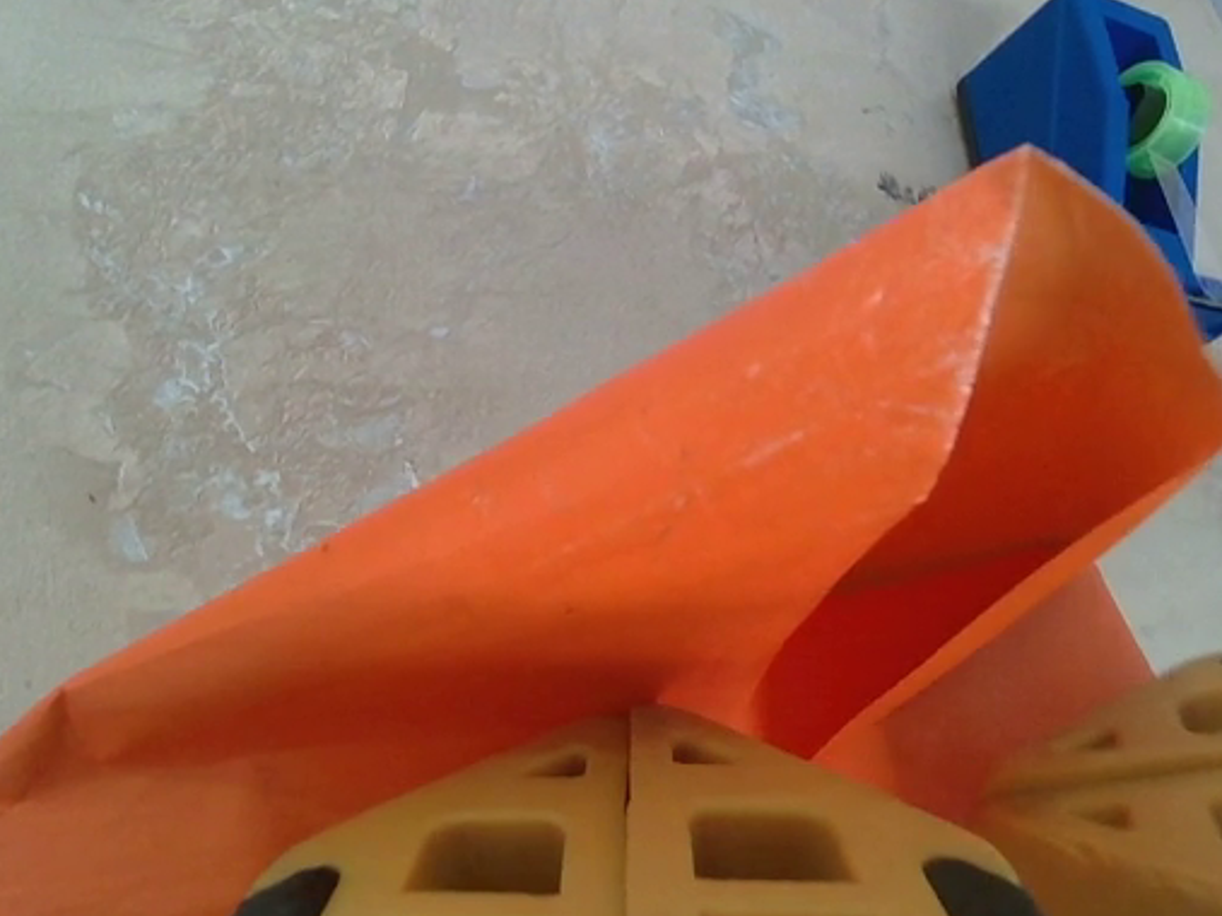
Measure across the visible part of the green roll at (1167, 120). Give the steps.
Actual span: about 3.9 cm
Endpoints: (1164, 62), (1170, 163)
Span in pixels = sqrt((1170 - 1164)^2 + (163 - 62)^2) = 101 px
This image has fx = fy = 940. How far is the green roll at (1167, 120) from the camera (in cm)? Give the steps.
Distance = focal length * actual span / span in pixels = 940 * 3.9 / 101 = 36.3 cm
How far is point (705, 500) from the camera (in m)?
0.071
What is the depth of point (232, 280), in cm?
25.7
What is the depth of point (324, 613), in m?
0.077
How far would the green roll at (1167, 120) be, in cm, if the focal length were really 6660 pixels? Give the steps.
Distance = focal length * actual span / span in pixels = 6660 * 3.9 / 101 = 257.2 cm
